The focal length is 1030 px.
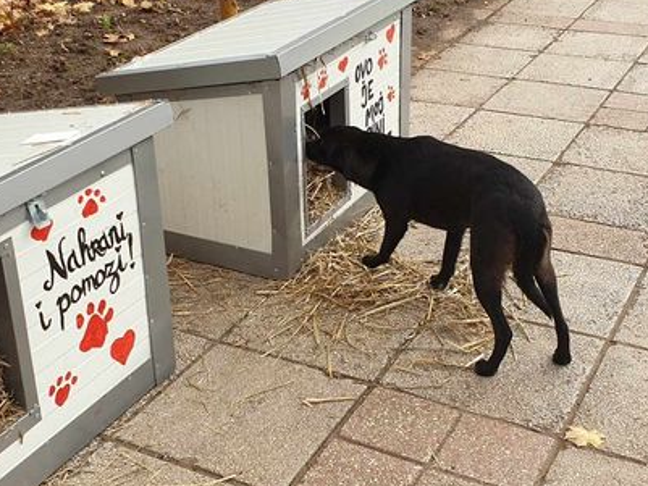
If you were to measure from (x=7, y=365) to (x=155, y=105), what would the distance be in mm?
1018

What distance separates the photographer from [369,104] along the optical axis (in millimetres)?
5078

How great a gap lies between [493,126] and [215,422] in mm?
3445

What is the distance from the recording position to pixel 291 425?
365 cm

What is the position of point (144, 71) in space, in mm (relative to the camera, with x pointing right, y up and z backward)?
(-755, 721, -4294)

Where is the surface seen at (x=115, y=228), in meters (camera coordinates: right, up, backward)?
(-0.71, 0.05, -3.47)

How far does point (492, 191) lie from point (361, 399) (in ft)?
2.94

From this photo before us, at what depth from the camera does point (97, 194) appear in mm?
3345

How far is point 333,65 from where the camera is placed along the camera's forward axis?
4607 mm

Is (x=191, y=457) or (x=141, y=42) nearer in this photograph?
(x=191, y=457)

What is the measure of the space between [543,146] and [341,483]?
3.36 metres

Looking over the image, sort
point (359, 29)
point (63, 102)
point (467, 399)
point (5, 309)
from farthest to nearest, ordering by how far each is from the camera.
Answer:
point (63, 102), point (359, 29), point (467, 399), point (5, 309)

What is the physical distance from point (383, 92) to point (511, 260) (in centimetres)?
175

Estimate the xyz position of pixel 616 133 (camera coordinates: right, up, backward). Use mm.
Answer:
(1776, 669, -6349)

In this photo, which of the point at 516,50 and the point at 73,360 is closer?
the point at 73,360

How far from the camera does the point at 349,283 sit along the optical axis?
455 centimetres

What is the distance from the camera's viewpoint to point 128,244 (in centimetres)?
357

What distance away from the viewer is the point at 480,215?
12.3 ft

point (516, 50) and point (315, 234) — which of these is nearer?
point (315, 234)

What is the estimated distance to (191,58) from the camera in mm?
4339

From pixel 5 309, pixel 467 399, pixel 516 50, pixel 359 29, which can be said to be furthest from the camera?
pixel 516 50

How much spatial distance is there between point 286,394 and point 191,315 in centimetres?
74

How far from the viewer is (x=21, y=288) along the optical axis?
3.08 metres
